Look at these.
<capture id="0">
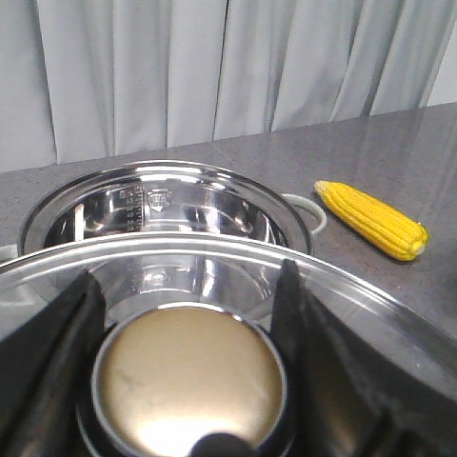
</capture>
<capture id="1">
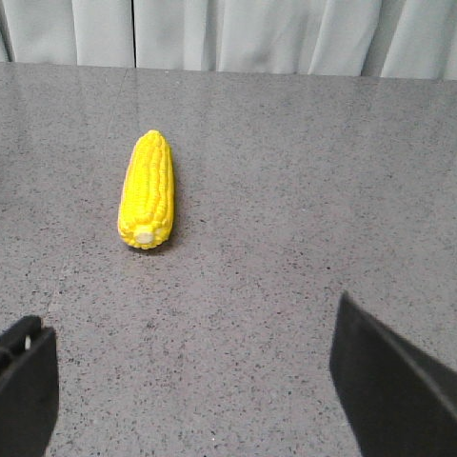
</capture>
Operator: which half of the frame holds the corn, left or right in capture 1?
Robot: left
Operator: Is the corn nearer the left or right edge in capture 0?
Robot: right
